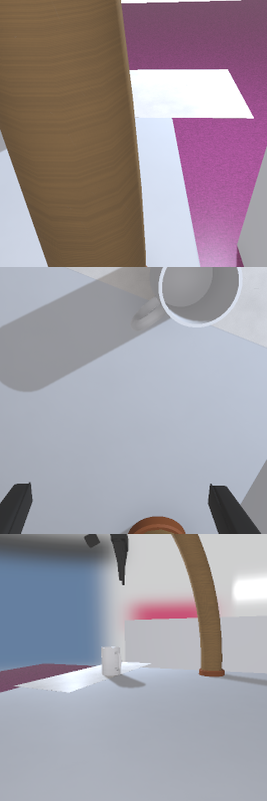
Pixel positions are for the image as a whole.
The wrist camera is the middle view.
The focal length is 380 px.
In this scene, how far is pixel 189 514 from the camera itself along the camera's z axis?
0.554 meters

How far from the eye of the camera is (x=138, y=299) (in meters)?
0.438

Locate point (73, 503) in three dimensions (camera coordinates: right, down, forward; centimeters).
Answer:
(-8.7, 14.8, 54.0)

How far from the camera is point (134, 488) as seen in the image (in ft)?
1.750

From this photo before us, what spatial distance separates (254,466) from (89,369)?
10.23 inches

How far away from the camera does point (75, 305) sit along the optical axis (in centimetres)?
43.7

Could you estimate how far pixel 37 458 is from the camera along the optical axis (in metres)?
0.510

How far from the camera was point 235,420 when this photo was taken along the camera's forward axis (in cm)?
49.9

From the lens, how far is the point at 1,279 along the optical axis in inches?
16.67

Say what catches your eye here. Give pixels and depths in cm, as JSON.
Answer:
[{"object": "mug", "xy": [191, 284], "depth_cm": 43.0}]

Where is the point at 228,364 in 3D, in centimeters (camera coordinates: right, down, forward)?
(11.3, -4.3, 47.0)

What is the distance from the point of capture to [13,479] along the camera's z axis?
52.1cm
